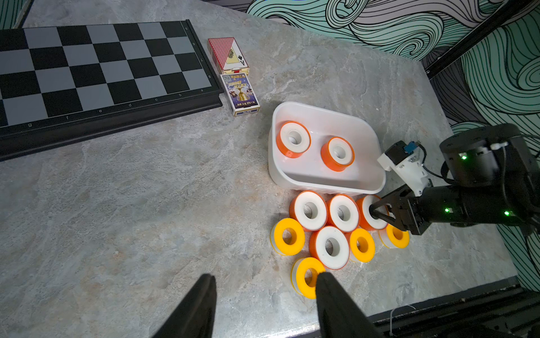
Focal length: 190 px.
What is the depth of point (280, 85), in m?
0.47
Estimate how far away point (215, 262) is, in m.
0.30
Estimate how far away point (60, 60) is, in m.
0.30
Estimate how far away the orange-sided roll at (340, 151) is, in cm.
45.1
